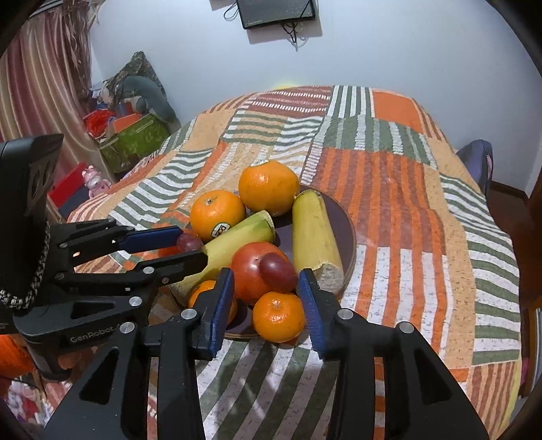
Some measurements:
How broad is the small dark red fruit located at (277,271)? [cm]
About 2.0 cm.
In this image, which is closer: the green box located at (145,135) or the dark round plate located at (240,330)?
The dark round plate.
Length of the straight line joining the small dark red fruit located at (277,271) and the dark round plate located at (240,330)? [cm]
About 5.9 cm.
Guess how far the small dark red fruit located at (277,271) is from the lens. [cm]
About 12.3 cm.
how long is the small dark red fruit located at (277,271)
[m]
About 0.028 m.
